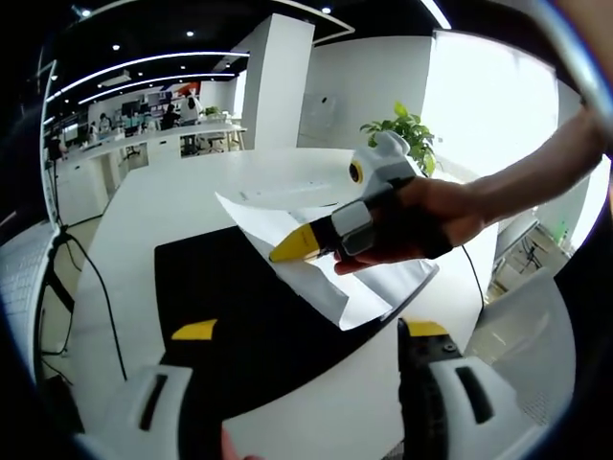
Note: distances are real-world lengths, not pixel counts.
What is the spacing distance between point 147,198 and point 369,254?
24.28 inches

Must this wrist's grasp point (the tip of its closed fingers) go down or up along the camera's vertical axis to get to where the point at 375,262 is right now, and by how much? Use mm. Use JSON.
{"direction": "up", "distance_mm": 26}

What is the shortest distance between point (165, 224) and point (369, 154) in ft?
1.413

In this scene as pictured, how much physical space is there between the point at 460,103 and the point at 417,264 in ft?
8.307

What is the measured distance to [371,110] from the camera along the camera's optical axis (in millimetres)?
2459

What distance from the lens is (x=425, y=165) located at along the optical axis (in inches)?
33.73

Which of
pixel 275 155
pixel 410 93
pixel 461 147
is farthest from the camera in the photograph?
pixel 410 93

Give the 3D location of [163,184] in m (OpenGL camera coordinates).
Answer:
(-0.501, 0.156, -0.550)

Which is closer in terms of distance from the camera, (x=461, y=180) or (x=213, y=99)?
(x=461, y=180)

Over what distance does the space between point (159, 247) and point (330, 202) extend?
1.462 ft

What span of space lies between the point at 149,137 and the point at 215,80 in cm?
550.4

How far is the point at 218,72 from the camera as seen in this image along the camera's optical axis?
482.9cm

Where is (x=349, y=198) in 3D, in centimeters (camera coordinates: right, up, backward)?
(12.2, 9.5, -60.2)

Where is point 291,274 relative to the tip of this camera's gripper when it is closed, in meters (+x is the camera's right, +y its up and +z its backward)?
(-0.020, 0.016, -0.072)

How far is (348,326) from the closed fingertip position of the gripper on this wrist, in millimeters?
142

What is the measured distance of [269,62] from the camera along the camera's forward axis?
2.013 meters

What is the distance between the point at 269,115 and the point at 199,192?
8.303 feet

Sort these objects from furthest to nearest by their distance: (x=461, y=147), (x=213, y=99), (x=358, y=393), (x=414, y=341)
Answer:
(x=213, y=99) > (x=461, y=147) > (x=358, y=393) > (x=414, y=341)

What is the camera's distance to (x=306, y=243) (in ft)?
0.596

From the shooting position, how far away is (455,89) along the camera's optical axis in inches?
58.77

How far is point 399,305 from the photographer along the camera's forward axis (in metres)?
0.273

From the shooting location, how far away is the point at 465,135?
1652 millimetres

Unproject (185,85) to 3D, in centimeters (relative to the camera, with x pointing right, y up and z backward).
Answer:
(-421.5, 491.2, -457.6)

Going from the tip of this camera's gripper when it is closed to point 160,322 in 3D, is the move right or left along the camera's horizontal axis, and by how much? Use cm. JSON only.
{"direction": "left", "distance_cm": 20.2}

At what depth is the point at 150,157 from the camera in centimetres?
158.9

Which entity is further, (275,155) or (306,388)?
(275,155)

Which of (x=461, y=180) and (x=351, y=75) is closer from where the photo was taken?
(x=461, y=180)
